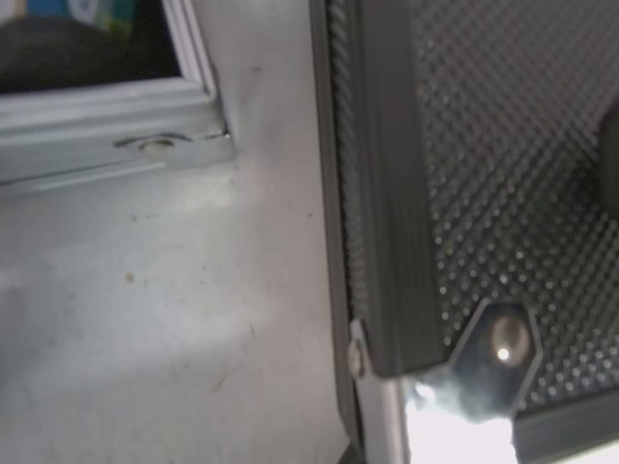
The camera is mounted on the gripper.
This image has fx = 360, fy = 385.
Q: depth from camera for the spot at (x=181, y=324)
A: 10 cm
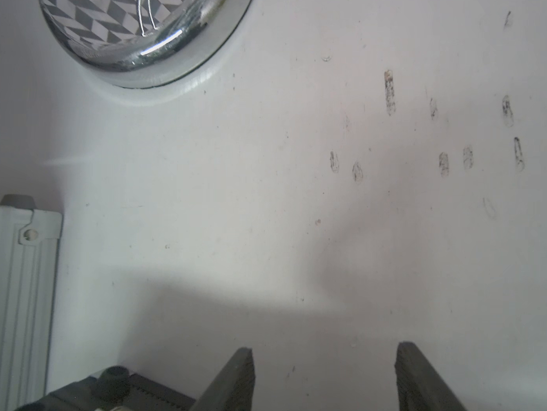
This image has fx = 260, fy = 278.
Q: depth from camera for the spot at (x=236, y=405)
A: 8 cm
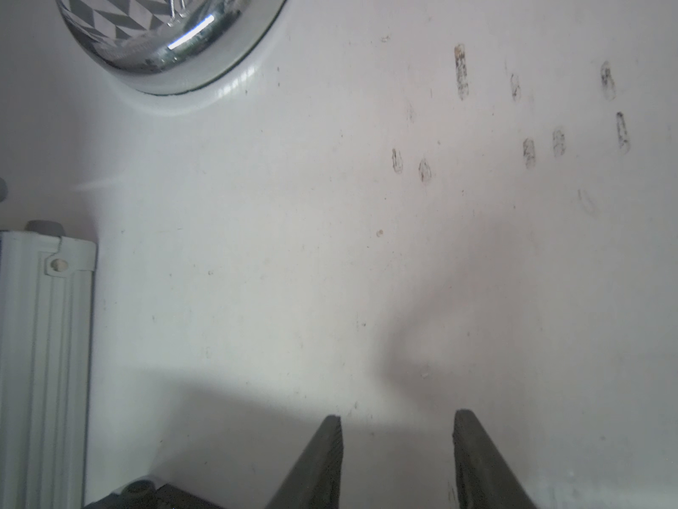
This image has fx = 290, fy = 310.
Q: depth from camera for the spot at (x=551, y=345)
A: 9 cm
